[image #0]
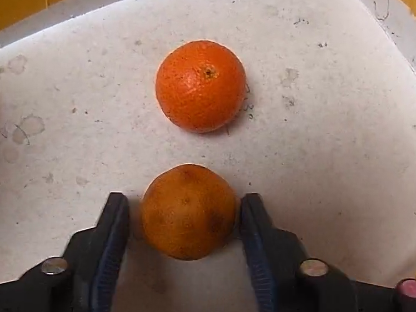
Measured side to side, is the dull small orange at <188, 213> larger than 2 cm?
Yes

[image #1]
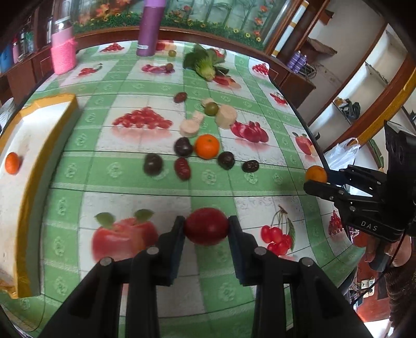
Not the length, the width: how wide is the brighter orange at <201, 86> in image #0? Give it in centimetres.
Looks like 3.4 cm.

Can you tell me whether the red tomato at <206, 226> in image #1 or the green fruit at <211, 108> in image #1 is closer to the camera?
It's the red tomato.

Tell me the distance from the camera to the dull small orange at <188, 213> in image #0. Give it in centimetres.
I'd estimate 9.9 cm.

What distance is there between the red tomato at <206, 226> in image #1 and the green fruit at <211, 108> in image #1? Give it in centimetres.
22.3 cm

